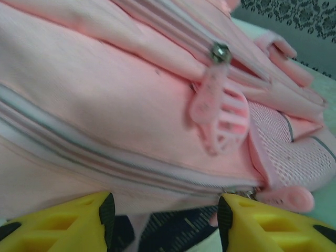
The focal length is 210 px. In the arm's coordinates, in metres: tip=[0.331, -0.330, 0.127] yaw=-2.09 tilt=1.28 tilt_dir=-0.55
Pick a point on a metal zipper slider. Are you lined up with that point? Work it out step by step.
Metal zipper slider: at (220, 52)
Going straight down, the gripper lands at: (163, 214)
Gap right in the image ≈ 0.022 m
Gap up in the image ≈ 0.055 m
Image right, in the arm's axes = (cos(yaw), sin(yaw)) = (cos(-2.09), sin(-2.09)) = (-0.496, -0.868)
Image up, in the arm's axes = (-sin(yaw), cos(yaw)) = (0.868, -0.496)
Move = gap right × image right + gap up × image up = 0.022 × (-0.496, -0.868) + 0.055 × (0.868, -0.496) = (0.037, -0.046) m
New position = tip + move = (0.331, -0.330) + (0.037, -0.046) = (0.368, -0.376) m
Length of the move = √(0.037² + (-0.046)²) = 0.059 m
Lined up (within 0.02 m)? 0.059 ≥ 0.02, so no
